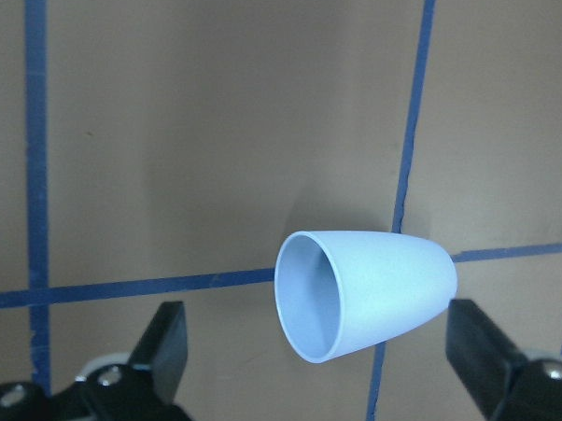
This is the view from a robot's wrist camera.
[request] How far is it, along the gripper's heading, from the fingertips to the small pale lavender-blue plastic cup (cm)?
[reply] 7.4
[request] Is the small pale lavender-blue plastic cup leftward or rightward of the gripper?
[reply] right
